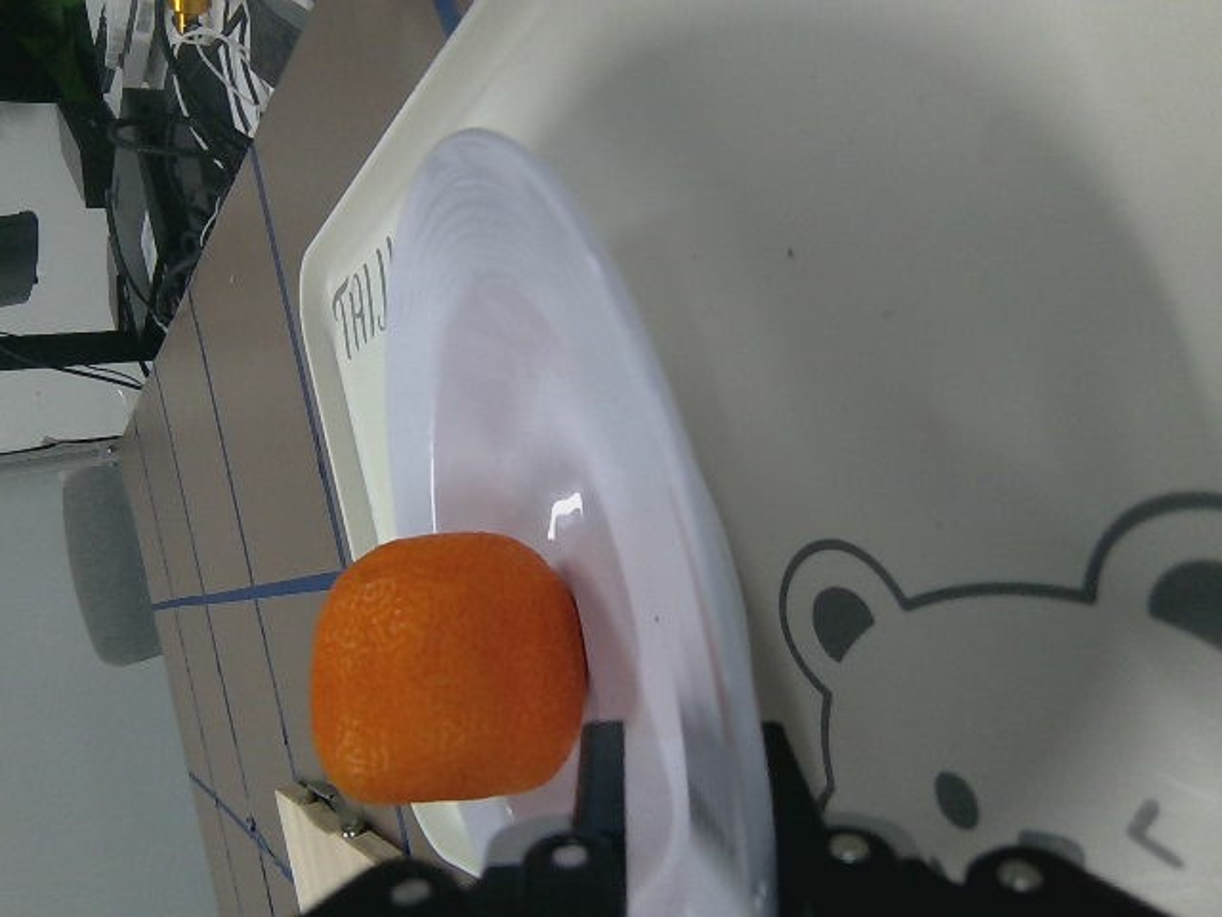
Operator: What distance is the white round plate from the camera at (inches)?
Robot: Depth: 9.3 inches.
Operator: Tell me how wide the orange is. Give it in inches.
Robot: roughly 2.5 inches
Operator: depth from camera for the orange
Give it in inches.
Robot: Depth: 7.7 inches.
